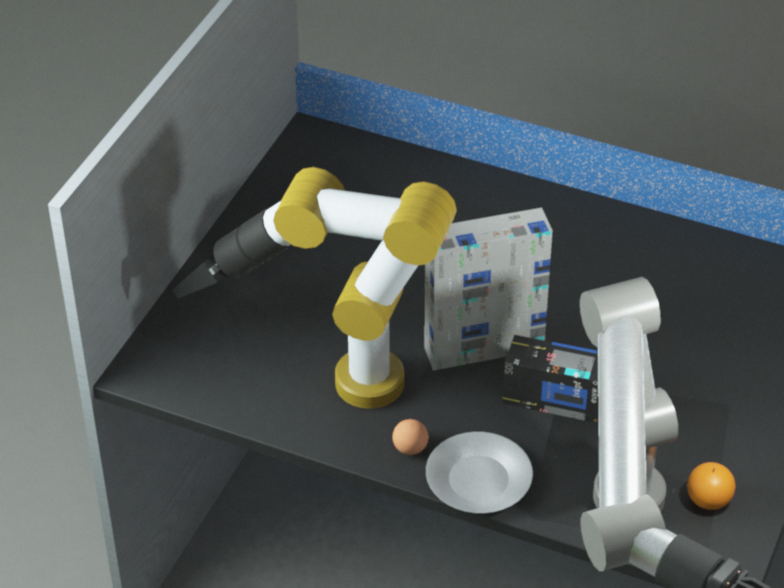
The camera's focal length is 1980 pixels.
Question: camera to the spot at pixel (x=601, y=367) distance pls
Answer: 9.4 feet

Question: For this image, is the camera closer to the ball at (x=410, y=436) or not, when compared with the spot at pixel (x=323, y=557)? Return a boolean.
Answer: True

Question: Please report the distance between the lens and the box at (x=552, y=378).
Answer: 10.4 feet

Question: What distance is the spot at pixel (x=691, y=266) from the camera at?
Answer: 11.4 feet

Question: Under 30 feet from the camera, the spot at pixel (x=615, y=182)? Return a boolean.
Answer: True

Question: For this image, determine the depth of the plate at (x=478, y=472).
Answer: 10.3 feet

Question: What depth would a depth sensor at the camera report for the spot at pixel (x=694, y=370)?
Answer: 10.8 feet

Question: The spot at pixel (x=204, y=298) — depth?
Answer: 11.3 feet

